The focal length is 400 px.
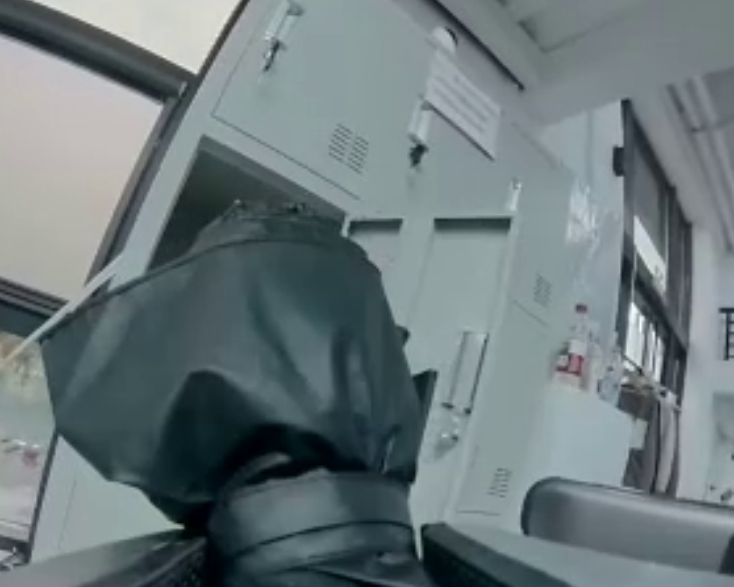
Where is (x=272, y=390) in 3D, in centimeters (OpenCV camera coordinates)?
(-1.9, 1.9, 7.6)

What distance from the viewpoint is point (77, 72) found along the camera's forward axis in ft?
3.268

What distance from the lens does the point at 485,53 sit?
1.670 m

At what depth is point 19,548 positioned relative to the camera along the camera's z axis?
71.5 cm

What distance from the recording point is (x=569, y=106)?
178.0 cm

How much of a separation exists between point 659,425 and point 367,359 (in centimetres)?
288.7

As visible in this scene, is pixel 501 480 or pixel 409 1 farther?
pixel 409 1

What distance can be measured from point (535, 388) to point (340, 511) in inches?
36.61

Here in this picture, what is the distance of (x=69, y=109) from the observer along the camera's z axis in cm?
98.7

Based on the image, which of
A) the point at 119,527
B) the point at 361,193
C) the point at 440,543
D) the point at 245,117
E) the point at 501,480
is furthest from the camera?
the point at 501,480

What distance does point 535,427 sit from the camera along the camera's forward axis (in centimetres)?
89.3

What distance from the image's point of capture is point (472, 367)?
0.434m

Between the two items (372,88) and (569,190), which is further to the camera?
(569,190)

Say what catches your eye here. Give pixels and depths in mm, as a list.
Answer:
- umbrella (243,404): 72 mm

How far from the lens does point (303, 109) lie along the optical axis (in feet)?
1.881

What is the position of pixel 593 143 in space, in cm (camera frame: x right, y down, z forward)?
(142.4, -95.2, 233.4)

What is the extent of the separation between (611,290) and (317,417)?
1439mm

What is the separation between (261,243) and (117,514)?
1.562 ft
